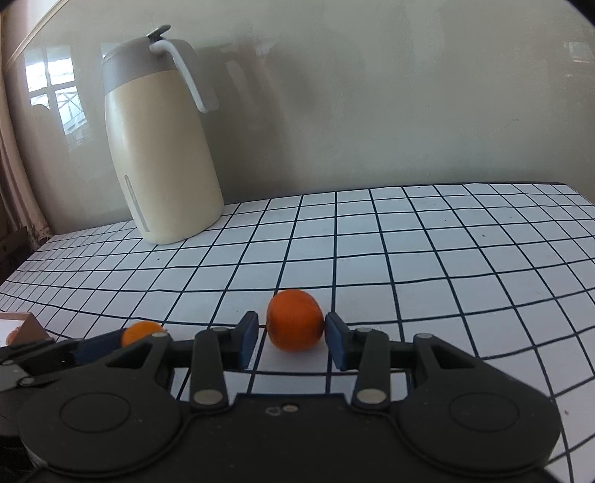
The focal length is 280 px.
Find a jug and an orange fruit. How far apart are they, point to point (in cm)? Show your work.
Jug: at (156, 86), depth: about 25.1 cm
Orange fruit: at (294, 315), depth: about 14.1 cm
Gap in the image plane: about 27.5 cm
Depth gap = 25.1 - 14.1 = 11.0 cm
Straight-line distance = sqrt(gap in the image plane^2 + depth gap^2) = sqrt(27.5^2 + 11.0^2) = 29.6 cm
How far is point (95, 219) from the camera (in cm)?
52.5
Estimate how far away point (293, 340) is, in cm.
14.2
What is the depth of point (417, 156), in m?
0.361
